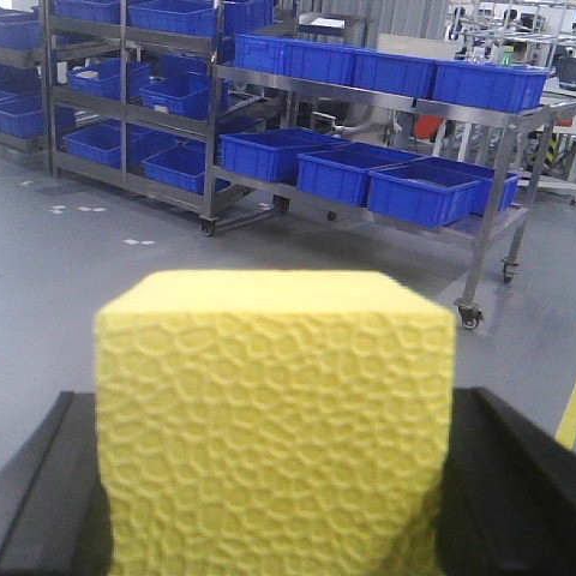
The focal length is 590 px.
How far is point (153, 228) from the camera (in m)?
3.052
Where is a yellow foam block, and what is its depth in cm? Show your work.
Pixel: (274, 397)
Edges: (96, 423), (450, 423)
Size in pixels = 450 − 96 = 354 px
Actual size ≈ 5.1 cm
Depth = focal length × actual size / size in pixels = 590 × 5.1 / 354 = 8.5 cm
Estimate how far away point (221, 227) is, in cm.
305.4
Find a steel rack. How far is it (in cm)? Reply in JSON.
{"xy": [497, 180], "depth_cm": 214.8}
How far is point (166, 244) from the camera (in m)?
2.876
